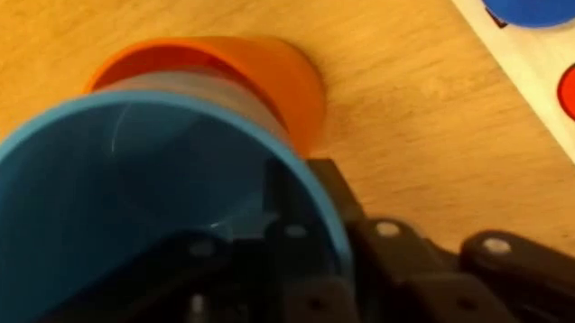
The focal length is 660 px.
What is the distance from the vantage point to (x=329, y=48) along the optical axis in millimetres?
267

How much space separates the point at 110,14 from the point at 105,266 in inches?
6.07

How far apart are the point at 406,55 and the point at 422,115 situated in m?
0.02

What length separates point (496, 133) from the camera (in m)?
0.26

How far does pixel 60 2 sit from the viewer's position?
301 millimetres

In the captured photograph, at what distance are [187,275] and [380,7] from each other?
0.564ft

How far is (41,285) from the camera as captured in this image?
154 millimetres

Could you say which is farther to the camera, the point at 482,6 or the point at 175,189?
the point at 482,6

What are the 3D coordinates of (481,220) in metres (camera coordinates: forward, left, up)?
(0.270, -0.073, -0.022)

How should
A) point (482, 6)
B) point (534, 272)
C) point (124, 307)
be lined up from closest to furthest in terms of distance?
point (124, 307) → point (534, 272) → point (482, 6)

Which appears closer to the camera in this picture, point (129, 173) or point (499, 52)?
point (129, 173)

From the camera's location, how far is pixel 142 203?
19.8 centimetres

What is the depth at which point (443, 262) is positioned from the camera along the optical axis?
0.13 meters

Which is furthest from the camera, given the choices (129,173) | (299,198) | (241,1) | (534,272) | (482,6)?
(241,1)

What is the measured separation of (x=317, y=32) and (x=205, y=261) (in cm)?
16.8

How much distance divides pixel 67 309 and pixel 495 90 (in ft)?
0.63

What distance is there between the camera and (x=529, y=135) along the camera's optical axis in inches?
9.99

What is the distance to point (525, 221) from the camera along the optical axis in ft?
0.87

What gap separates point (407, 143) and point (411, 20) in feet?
0.16

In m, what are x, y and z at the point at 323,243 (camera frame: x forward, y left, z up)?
(0.127, -0.006, -0.015)

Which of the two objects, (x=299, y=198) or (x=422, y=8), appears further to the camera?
(x=422, y=8)

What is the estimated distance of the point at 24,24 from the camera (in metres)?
0.31

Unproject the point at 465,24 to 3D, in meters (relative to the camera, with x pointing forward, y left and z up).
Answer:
(0.248, -0.063, 0.049)
